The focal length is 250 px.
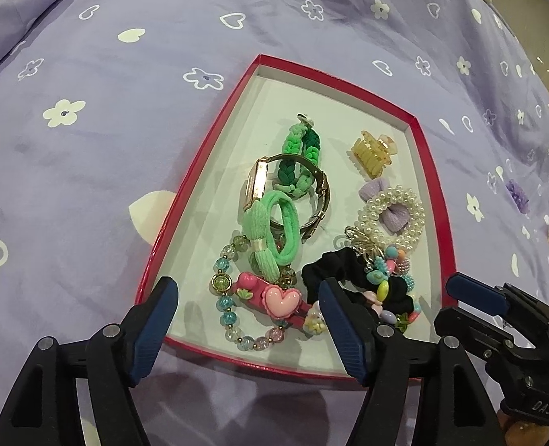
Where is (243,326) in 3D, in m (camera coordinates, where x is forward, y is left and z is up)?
(0.132, 0.017, -0.059)

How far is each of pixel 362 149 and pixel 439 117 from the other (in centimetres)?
24.9

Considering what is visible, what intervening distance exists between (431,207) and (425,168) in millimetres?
49

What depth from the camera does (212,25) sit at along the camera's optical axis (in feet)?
0.822

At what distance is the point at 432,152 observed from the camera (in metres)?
0.280

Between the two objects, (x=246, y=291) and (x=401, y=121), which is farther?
(x=401, y=121)

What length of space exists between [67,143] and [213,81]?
0.150 meters

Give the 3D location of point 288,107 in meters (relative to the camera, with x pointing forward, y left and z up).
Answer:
(0.236, -0.017, 0.119)

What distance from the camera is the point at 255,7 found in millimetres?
262

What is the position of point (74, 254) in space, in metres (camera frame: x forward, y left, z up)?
(0.113, 0.119, -0.020)

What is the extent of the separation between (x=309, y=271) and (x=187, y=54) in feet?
0.843

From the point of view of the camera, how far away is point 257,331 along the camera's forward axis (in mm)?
133

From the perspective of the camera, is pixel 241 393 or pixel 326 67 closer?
pixel 241 393

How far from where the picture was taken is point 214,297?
0.135 meters

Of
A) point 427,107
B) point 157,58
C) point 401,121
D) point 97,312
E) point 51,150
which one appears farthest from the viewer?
point 427,107

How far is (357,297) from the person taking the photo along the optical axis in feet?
0.463

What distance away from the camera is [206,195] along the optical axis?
16.4 cm

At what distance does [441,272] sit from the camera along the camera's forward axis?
175 millimetres

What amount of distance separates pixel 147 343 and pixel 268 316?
0.080 meters

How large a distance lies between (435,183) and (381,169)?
0.210 ft

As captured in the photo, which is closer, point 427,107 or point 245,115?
point 245,115

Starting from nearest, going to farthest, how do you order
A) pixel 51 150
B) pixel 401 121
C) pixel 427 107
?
pixel 51 150 < pixel 401 121 < pixel 427 107

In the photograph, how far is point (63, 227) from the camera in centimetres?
11.6
